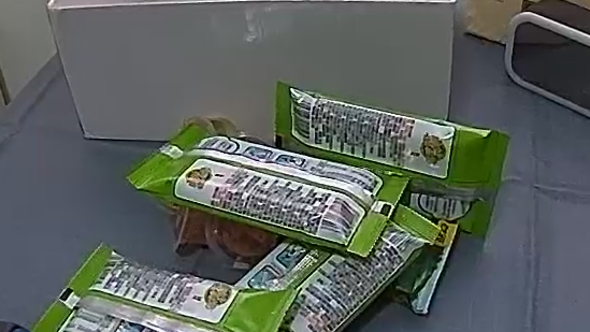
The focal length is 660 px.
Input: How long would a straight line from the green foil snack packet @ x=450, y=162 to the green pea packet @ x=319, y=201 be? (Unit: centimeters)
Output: 8.5
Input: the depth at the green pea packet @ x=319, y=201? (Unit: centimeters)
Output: 36.5
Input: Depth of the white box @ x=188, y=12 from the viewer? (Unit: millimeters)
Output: 435
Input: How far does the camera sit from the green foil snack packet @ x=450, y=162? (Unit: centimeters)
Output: 38.9
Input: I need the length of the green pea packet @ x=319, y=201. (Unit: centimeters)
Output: 15.4
